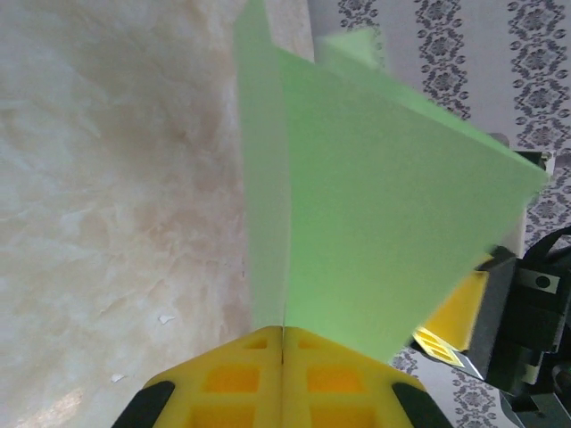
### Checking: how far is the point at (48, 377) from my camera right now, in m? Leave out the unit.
0.194

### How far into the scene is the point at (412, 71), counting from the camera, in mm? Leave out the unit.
622

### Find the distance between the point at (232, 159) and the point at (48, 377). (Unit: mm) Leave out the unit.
247

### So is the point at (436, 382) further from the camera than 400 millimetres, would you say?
yes

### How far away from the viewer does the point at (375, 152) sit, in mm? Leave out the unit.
125

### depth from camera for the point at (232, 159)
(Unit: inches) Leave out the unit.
14.7

